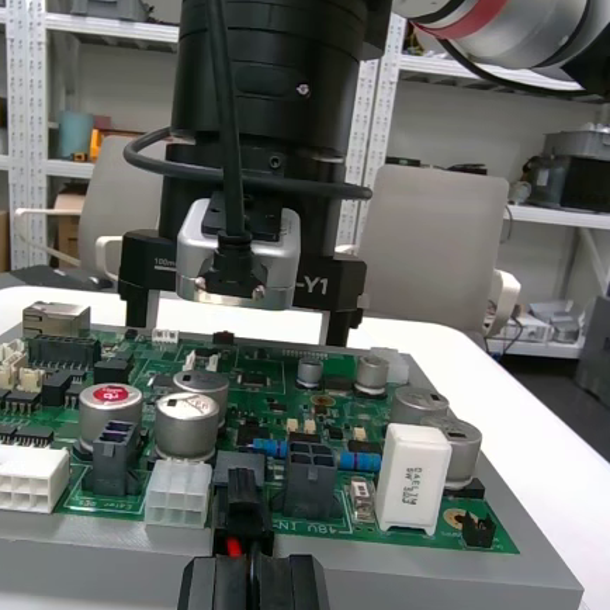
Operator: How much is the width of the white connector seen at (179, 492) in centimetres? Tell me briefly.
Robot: I'd say 1.5 centimeters.
